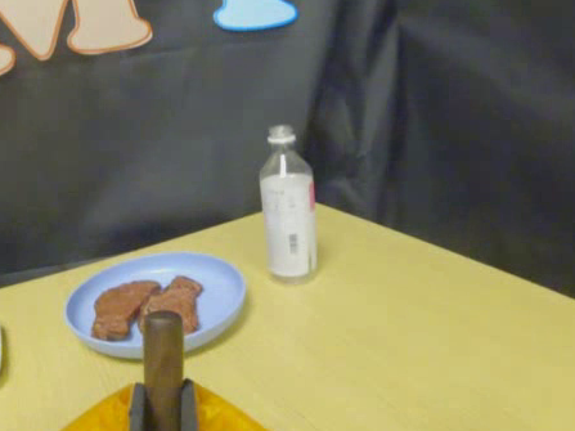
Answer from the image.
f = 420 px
**distance from camera to the spot at (4, 48), in inches? A rough figure will do. Number only.**
20

**Along the viewing direction, how far away is the spot at (502, 167), in inches? A rough figure will do. Number only.**
37

**Could you tell me how far apart the spot at (425, 39) and the spot at (236, 205) really are, in inches? A rough figure will do. Number only.**
29

**Which of the spot at (252, 19) and the spot at (425, 39) is the camera farther from?**
spot at (425, 39)

**camera-to-spot at (236, 205) minus camera-to-spot at (205, 378), in inches? A rough figure will do. Number only.**
20

**I need the actual distance from the spot at (252, 19) to the spot at (227, 120), not the on-screen one. (in inches) A rough figure will do. Number only.**
10

**From where this photo was taken, how far away is the spot at (227, 120), in inches? A rough figure will do. Number only.**
32

**What's the 3D distance the spot at (4, 48) to the spot at (205, 378), in inches? A rough figure will do. Number only.**
25

